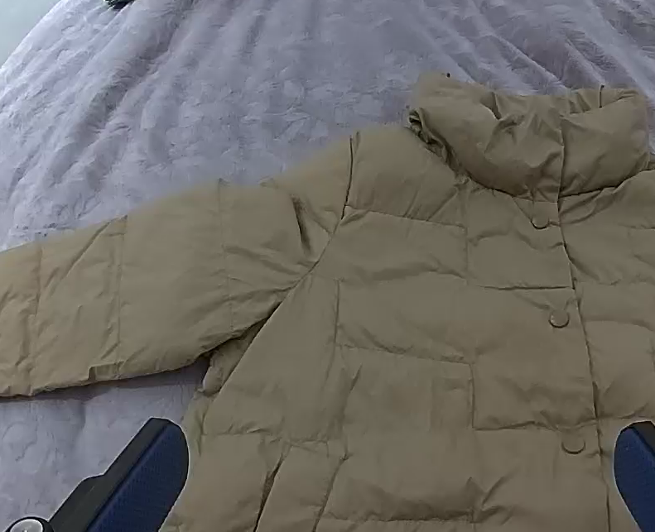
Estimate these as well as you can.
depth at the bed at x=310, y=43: 61.2 cm
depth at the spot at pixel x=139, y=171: 51.6 cm
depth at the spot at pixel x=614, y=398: 30.9 cm
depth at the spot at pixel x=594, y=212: 41.5 cm
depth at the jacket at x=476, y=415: 31.8 cm
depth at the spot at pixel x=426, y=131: 44.9 cm
